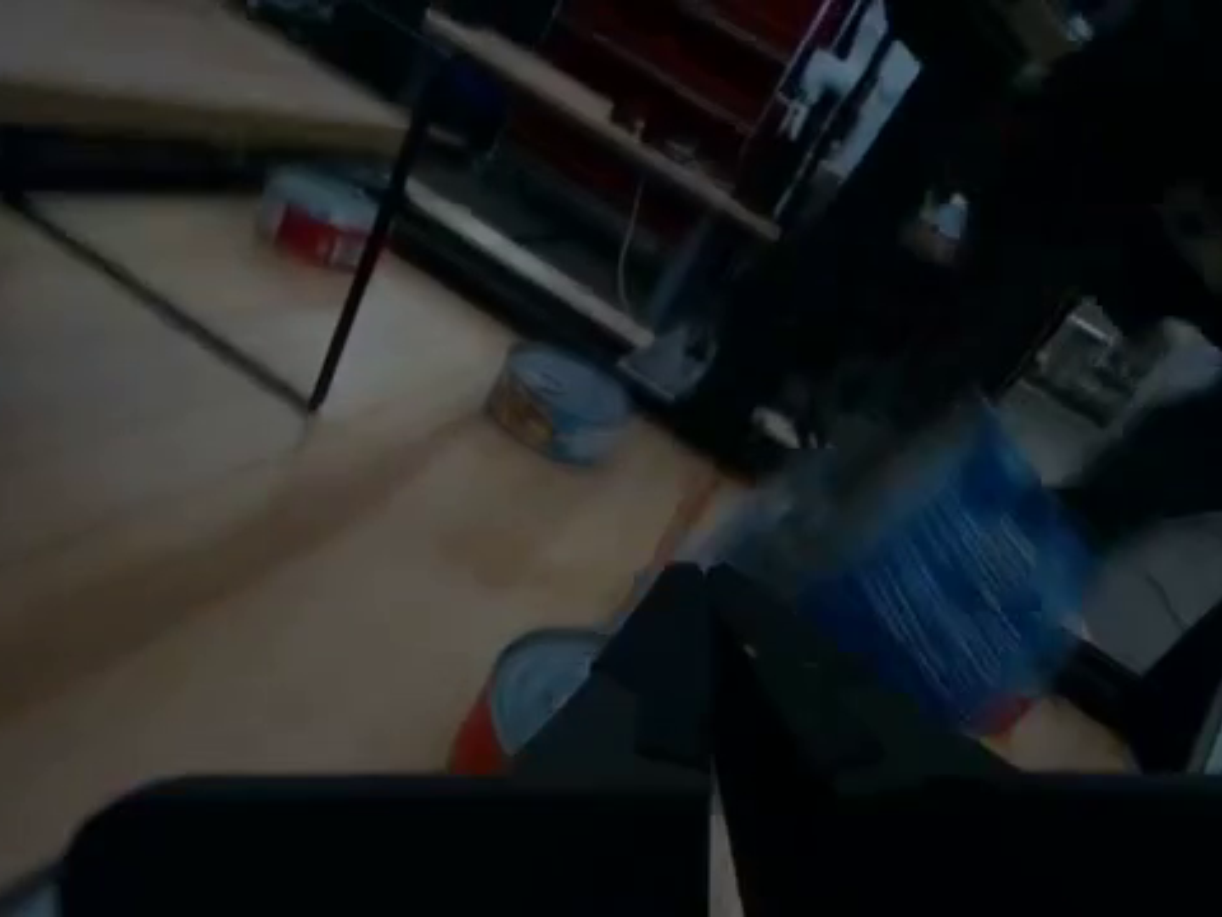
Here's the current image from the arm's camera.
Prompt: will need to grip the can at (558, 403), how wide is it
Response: 0.080 m.

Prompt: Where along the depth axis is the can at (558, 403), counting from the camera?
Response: 0.480 m.

